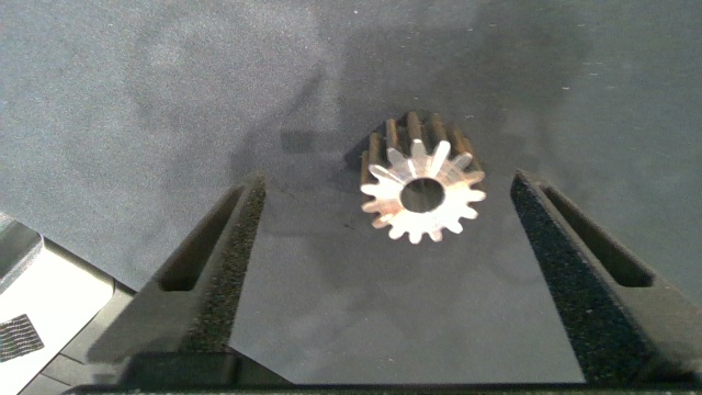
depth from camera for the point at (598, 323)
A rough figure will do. 8 centimetres
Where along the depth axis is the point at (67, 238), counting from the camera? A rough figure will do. 17 centimetres
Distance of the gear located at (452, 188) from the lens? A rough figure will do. 12 centimetres
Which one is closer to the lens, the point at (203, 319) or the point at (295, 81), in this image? the point at (203, 319)
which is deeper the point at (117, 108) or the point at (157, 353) the point at (117, 108)
